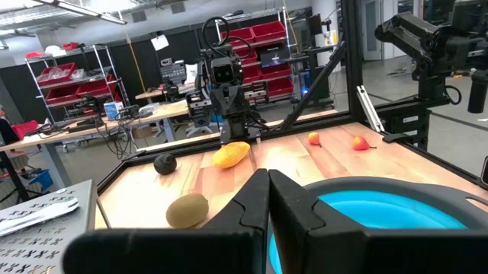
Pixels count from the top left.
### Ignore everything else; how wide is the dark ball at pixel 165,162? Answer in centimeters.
Roughly 5.6 cm.

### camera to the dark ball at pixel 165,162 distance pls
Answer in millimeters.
647 mm, roughly.

